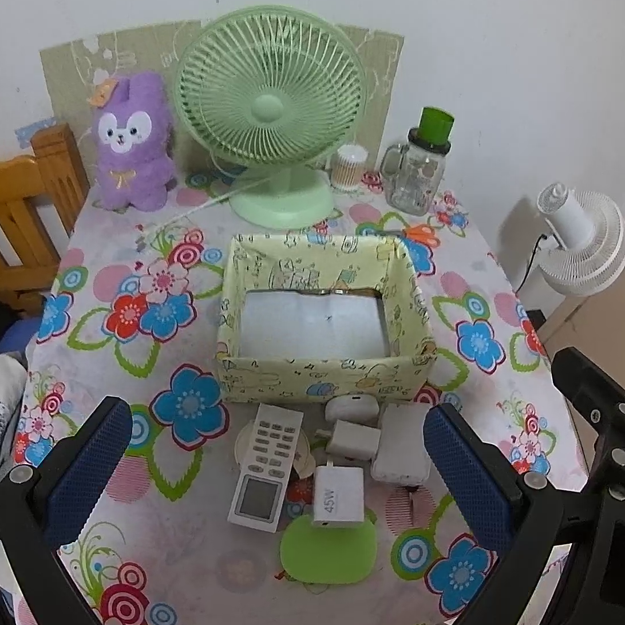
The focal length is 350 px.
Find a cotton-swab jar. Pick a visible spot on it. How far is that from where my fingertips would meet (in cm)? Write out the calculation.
Where the fingertips would meet: at (274, 391), depth ≈ 13.1 cm
Cotton-swab jar: at (349, 169), depth ≈ 55.7 cm
Ahead = object depth - fingertip depth = 55.7 - 13.1 = 42.6 cm
Right of the fingertips ≈ 12.6 cm
Down from the fingertips ≈ -25.4 cm
Straight-line distance = sqrt(ahead^2 + right^2 + down^2) = sqrt(42.6^2 + 12.6^2 + (-25.4)^2) = 51.2 cm
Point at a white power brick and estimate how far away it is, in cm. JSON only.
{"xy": [404, 441], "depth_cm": 30.5}
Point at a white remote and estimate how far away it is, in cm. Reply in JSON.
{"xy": [269, 467], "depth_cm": 29.2}
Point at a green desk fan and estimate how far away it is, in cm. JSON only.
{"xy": [272, 112], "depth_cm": 33.1}
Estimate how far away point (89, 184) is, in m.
0.575
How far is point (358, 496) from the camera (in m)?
0.275
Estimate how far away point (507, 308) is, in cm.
45.2
